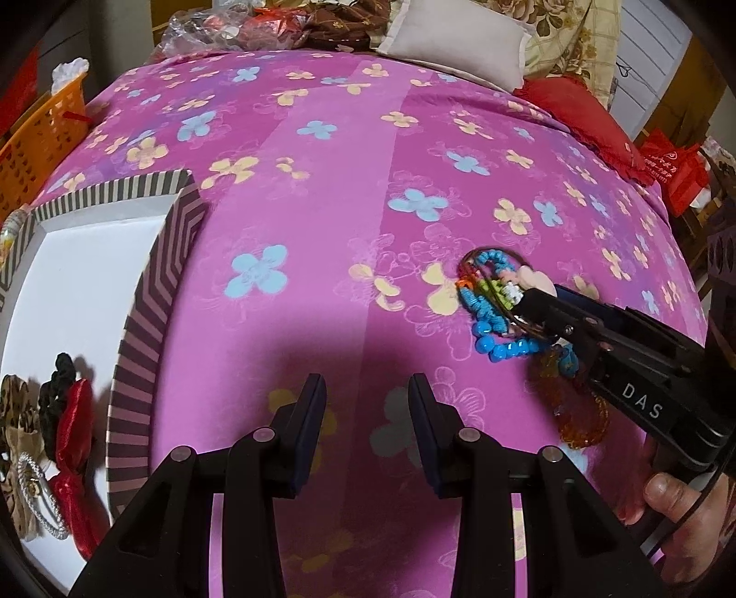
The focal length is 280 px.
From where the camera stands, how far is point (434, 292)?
162mm

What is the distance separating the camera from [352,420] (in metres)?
0.12

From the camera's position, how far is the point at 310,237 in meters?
0.17

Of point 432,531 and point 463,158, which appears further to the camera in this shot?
point 463,158

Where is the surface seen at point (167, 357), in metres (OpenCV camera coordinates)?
(-0.107, 0.026, 0.120)

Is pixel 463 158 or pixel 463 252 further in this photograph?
pixel 463 158

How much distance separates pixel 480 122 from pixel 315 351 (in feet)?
1.19

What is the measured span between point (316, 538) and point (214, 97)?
45.2 cm

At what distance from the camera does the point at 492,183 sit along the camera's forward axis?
0.23m

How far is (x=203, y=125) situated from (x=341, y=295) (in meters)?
0.23

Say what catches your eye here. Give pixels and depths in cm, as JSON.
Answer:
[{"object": "striped white-lined box", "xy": [151, 285], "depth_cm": 10.7}]

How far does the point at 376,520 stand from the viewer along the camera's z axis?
10.4 centimetres

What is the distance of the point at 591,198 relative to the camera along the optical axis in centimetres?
27.3

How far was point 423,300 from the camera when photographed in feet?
0.52

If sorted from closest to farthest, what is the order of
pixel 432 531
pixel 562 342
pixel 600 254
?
pixel 432 531 < pixel 562 342 < pixel 600 254

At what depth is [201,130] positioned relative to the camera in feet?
0.66

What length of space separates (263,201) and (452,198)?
0.14 m

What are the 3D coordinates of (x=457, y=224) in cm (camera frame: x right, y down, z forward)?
(6.4, -6.1, 19.1)
